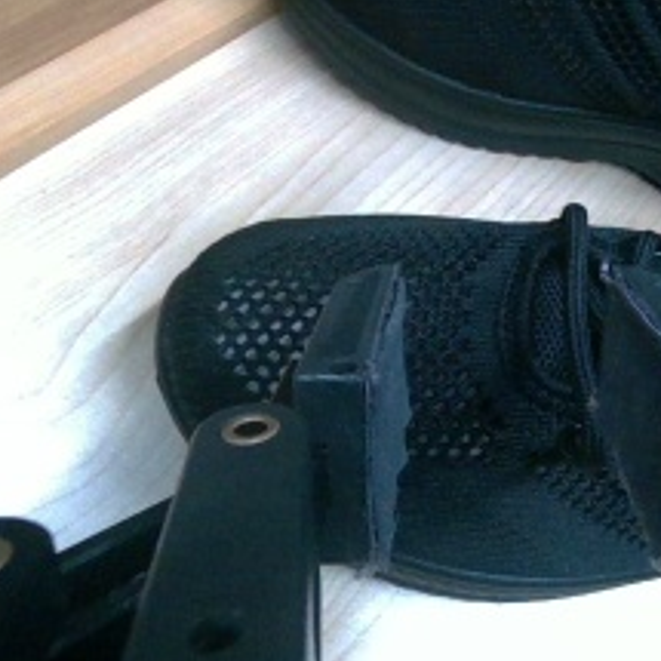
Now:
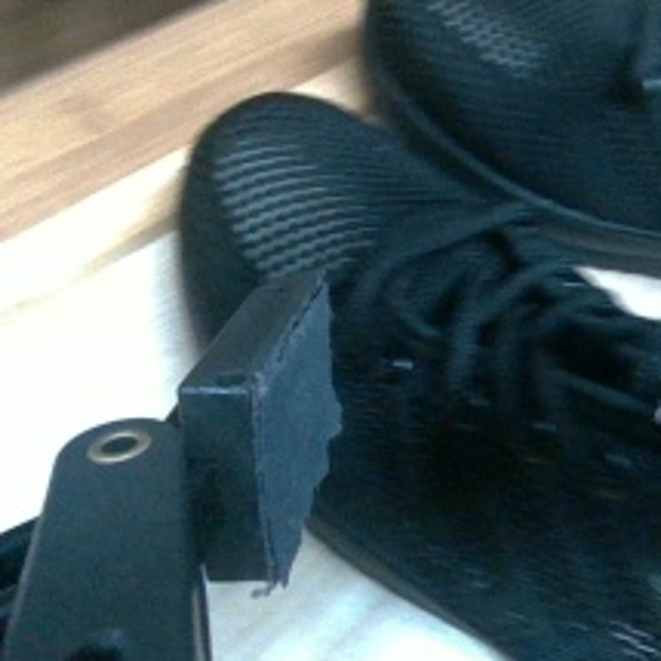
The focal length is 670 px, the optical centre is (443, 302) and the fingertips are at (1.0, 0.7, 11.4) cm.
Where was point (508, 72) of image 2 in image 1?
out of view
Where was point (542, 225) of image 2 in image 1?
[458, 111]
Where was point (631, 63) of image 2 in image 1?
out of view
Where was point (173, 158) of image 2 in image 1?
[66, 61]
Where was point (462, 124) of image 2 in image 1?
[365, 5]
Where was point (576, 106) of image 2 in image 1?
out of view
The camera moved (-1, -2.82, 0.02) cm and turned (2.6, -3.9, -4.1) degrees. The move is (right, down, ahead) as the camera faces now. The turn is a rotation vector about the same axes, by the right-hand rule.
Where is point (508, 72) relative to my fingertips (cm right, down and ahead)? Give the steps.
In image 1: out of view, so can't triangulate
Depth by eye ≈ 21.1 cm
Right of the camera = (x - centre x) × depth / focal length = (508 - 443) × 21.1 / 670 = 2.0 cm
Down from the camera = (y - centre y) × depth / focal length = (72 - 302) × 21.1 / 670 = -7.2 cm
Offset = (right, down, depth) - fingertips = (2.0, -7.2, 21.1) - (1.0, 0.7, 11.4) = (1.0, -7.9, 9.7) cm
Between the fingers? no
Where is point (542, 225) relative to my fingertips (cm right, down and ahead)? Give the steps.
In image 1: (458, 111)
Lens distortion: small
Corrected for the turn = (458, 111) rotated by (-2.6, 3.9, 4.1) degrees = (516, 146)
Disparity in y = 146 - 225 = -79 px
Pixels from centre = 146 - 302 = -156 px
Depth = (focal length × move down - pixels from centre × move ahead) / disparity = (670 × (-2.82) - (-156) × 0.02) / (-79) = (-1889.4 - (-3.12)) / (-79) = -1886.28 / (-79) = 23.9 cm
Right of the camera = (x - centre x) × depth / focal length = (542 - 443) × 23.9 / 670 = 3.5 cm
Down from the camera = (y - centre y) × depth / focal length = (225 - 302) × 23.9 / 670 = -2.7 cm
Offset = (right, down, depth) - fingertips = (3.5, -2.7, 23.9) - (1.0, 0.7, 11.4) = (2.5, -3.4, 12.5) cm
Between the fingers? no
